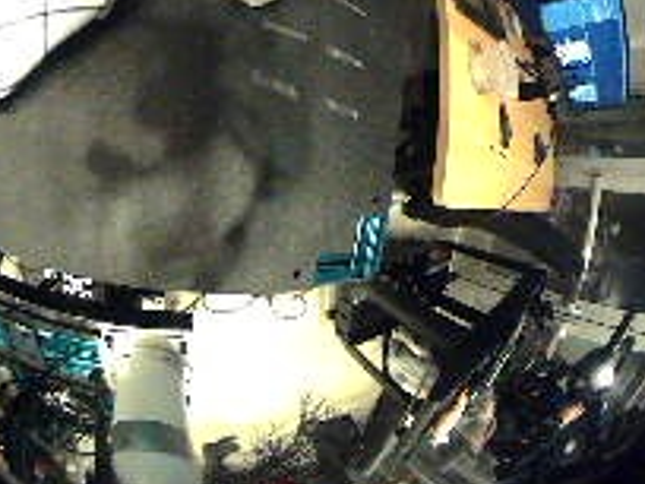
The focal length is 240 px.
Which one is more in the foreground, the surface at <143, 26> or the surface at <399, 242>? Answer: the surface at <143, 26>
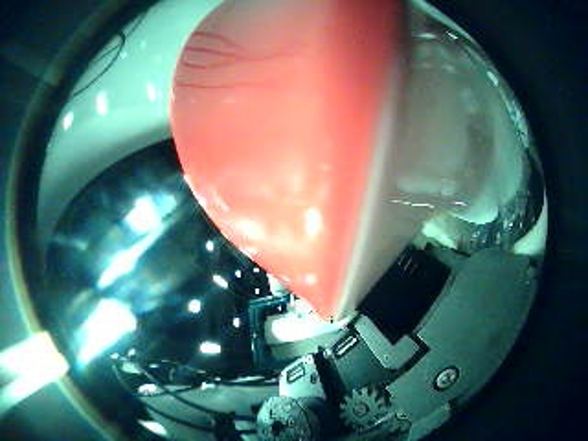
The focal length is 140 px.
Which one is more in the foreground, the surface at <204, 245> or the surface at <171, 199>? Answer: the surface at <171, 199>
